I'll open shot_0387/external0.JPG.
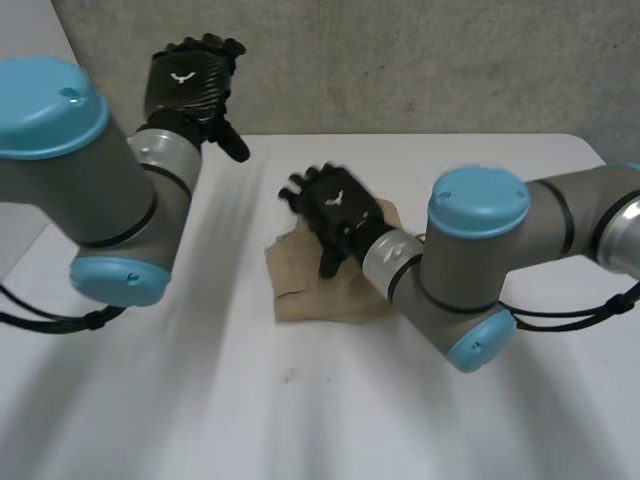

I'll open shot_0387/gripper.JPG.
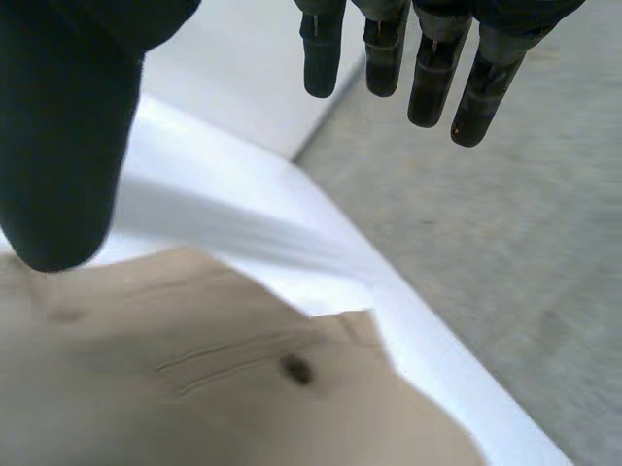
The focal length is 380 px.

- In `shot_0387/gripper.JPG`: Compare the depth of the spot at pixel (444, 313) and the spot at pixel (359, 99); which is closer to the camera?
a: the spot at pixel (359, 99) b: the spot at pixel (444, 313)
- b
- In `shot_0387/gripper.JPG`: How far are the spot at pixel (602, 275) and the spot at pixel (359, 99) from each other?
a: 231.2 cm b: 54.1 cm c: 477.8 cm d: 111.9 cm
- b
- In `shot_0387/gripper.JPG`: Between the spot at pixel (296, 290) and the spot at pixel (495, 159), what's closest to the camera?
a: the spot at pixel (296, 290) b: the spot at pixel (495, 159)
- a
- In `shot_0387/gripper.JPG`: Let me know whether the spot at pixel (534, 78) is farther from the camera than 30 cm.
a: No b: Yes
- b
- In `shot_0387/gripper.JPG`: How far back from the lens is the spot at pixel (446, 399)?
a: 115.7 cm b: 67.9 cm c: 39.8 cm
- c
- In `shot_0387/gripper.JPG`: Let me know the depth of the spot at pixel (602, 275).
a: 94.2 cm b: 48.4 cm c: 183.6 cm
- b
